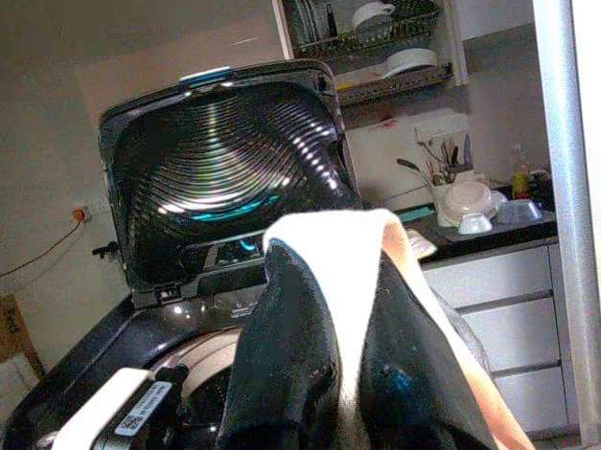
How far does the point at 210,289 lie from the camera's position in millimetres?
788

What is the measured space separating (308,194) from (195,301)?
12.47 inches

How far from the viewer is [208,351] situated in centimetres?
76.1

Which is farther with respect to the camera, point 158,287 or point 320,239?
point 158,287

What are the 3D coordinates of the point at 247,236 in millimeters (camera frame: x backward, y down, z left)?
(-766, 23, 104)

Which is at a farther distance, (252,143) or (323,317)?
(252,143)

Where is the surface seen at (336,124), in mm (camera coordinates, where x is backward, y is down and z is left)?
(-769, -199, -72)

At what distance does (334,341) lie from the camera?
0.202 ft

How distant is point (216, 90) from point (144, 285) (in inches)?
16.59

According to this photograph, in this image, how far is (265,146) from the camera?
2.454 feet

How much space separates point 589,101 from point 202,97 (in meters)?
0.631

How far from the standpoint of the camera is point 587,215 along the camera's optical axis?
0.333m

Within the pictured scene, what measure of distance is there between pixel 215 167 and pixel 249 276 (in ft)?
0.738

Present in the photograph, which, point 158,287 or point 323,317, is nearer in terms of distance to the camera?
point 323,317

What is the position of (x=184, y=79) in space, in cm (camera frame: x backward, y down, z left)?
(-75.9, -28.6, 22.9)

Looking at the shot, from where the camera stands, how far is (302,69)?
30.06 inches

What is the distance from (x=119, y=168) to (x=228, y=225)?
0.249m

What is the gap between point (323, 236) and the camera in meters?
0.081

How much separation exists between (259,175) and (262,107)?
13.2 centimetres

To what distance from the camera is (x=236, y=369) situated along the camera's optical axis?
0.063 metres

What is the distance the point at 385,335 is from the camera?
6.3 cm
